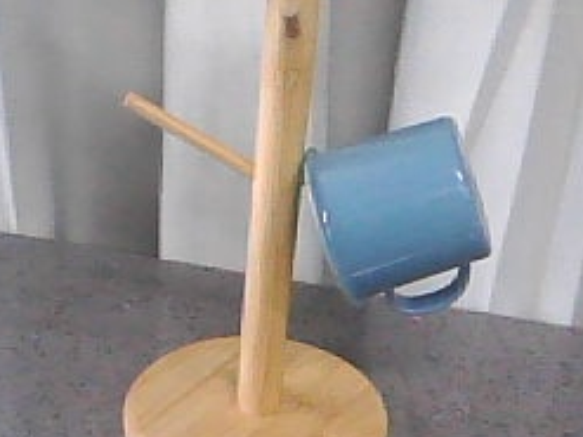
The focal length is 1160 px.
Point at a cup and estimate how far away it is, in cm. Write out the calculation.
Position in the image: (395, 197)
Opposite edges: (324, 244), (479, 203)
Apparent span = sqrt((479 - 324)^2 + (244 - 203)^2) = 160 px
True span: about 6.8 cm
Depth = focal length * true span / apparent span = 1160 * 6.8 / 160 = 49.3 cm
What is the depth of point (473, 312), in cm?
70.7
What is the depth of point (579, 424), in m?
0.619
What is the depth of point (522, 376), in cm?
65.3
